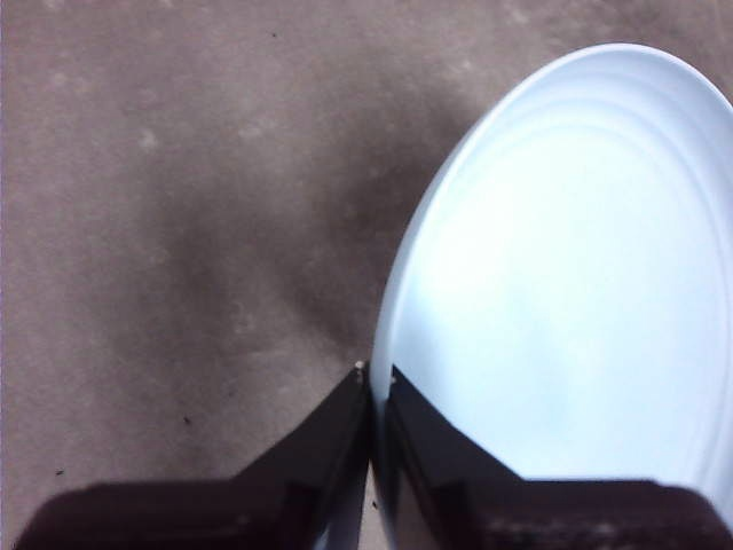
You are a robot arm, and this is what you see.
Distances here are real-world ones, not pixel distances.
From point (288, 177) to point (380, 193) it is 7.0cm.
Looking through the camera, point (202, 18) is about 41.9cm away.
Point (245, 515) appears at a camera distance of 5.3cm.
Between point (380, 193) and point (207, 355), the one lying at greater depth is point (380, 193).
